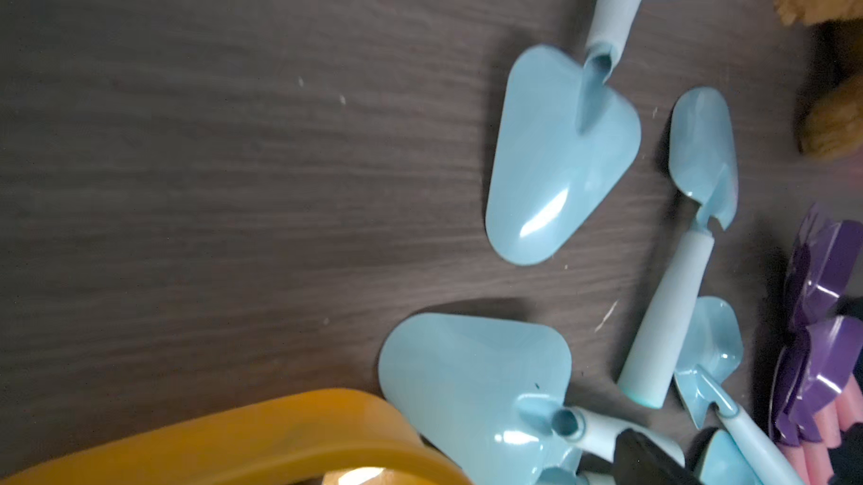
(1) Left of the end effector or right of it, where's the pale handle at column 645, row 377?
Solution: right
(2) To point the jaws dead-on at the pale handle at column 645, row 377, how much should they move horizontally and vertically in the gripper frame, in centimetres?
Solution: right: 10.4, down: 4.3
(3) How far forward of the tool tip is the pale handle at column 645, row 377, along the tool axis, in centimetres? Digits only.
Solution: 7.4
